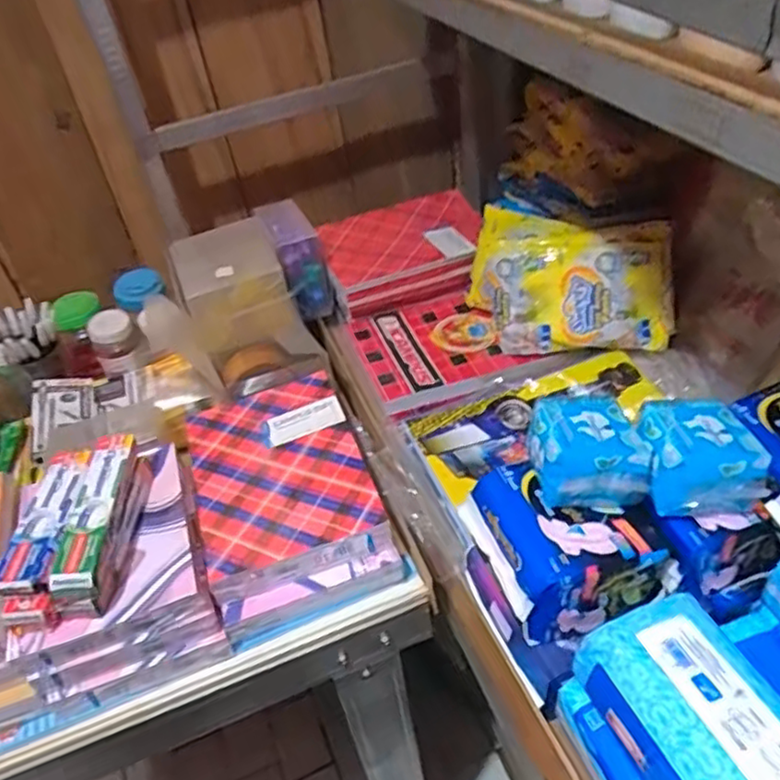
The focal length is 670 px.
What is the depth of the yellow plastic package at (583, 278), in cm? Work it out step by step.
Opposite edges: (470, 278), (672, 278)
Actual size ≈ 25.7 cm
Size in the image = 672 − 470 = 202 px
Depth = focal length × actual size ÷ size in the image = 670 × 25.7 ÷ 202 = 85.2 cm
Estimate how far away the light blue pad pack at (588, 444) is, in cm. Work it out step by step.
Opposite edges: (527, 450), (650, 450)
Actual size ≈ 10.1 cm
Size in the image = 650 − 527 = 123 px
Depth = focal length × actual size ÷ size in the image = 670 × 10.1 ÷ 123 = 55.0 cm
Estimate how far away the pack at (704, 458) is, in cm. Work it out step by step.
Opposite edges: (651, 458), (771, 458)
Actual size ≈ 9.7 cm
Size in the image = 771 − 651 = 120 px
Depth = focal length × actual size ÷ size in the image = 670 × 9.7 ÷ 120 = 54.2 cm
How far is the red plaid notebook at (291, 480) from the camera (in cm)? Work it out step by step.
Opposite edges: (194, 501), (359, 446)
Actual size ≈ 18.4 cm
Size in the image = √((359 − 194)² + (501 − 446)²) = 174 px
Depth = focal length × actual size ÷ size in the image = 670 × 18.4 ÷ 174 = 70.9 cm
